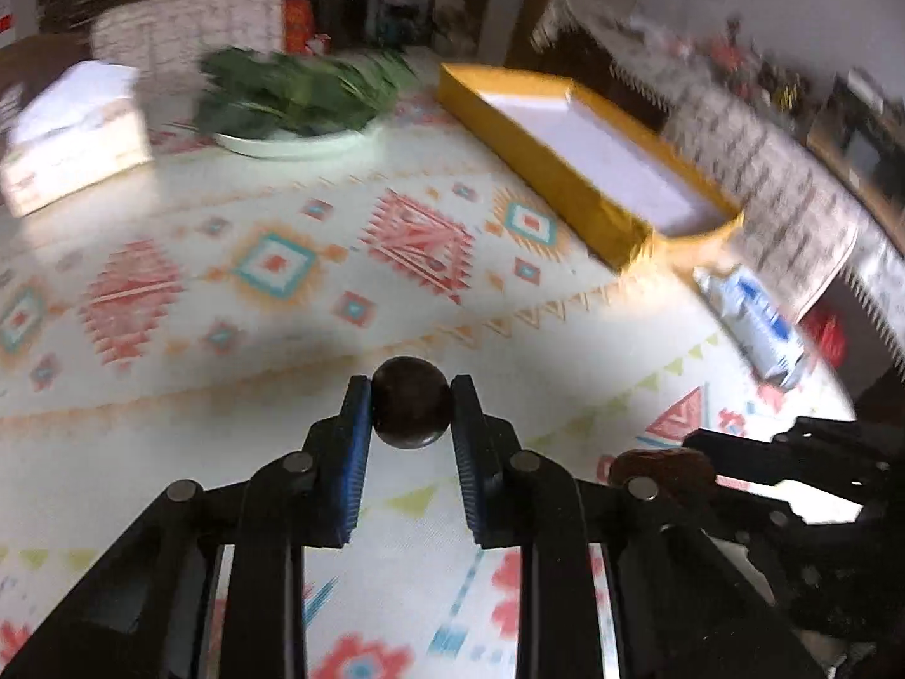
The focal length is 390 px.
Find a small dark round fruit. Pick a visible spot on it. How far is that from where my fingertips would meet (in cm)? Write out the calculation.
Where the fingertips would meet: at (411, 387), depth ≈ 13.1 cm
Small dark round fruit: at (412, 397), depth ≈ 10.6 cm
Forward = object depth - fingertip depth = 10.6 - 13.1 = -2.5 cm
Right of the fingertips ≈ 0.0 cm
Down from the fingertips ≈ -0.4 cm
Total distance = √(forward² + right² + down²) = √((-2.5)² + 0.0² + (-0.4)²) = 2.5 cm
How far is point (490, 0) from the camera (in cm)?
232.6
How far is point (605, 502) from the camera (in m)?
0.063
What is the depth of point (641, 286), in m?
0.248
